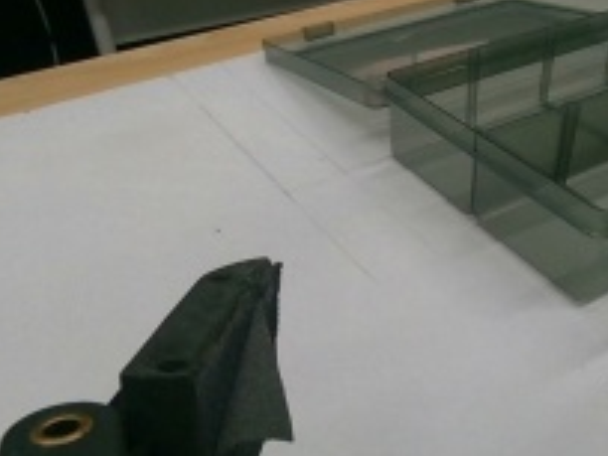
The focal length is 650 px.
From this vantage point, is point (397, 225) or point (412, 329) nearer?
point (412, 329)

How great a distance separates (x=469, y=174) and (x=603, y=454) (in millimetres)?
119

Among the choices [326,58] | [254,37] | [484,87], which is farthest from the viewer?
[254,37]

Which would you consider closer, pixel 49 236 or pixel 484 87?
pixel 49 236

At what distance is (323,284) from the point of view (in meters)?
0.239

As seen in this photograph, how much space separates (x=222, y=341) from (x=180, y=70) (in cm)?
39.7

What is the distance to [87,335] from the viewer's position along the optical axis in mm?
229

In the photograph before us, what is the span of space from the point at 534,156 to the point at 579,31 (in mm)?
106

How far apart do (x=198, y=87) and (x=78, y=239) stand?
0.141 metres

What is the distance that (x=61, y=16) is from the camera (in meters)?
1.576

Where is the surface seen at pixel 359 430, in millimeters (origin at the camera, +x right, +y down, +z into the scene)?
(16, 59, 185)

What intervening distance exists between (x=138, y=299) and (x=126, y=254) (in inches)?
1.14

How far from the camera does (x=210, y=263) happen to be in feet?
0.834

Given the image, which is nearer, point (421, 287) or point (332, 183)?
point (421, 287)

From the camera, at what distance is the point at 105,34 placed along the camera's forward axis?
63.17 inches

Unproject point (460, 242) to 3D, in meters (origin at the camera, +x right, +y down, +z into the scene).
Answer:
(0.062, 0.006, 0.250)

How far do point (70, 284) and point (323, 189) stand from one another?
0.110 m

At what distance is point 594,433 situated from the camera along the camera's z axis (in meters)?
0.175

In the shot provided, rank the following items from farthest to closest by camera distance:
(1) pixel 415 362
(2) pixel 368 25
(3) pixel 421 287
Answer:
(2) pixel 368 25
(3) pixel 421 287
(1) pixel 415 362

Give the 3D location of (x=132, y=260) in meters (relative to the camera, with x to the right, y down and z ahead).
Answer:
(-0.065, 0.013, 0.260)

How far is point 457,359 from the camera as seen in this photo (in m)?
0.203

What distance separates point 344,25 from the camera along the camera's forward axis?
430mm

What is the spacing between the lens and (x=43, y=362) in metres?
0.221
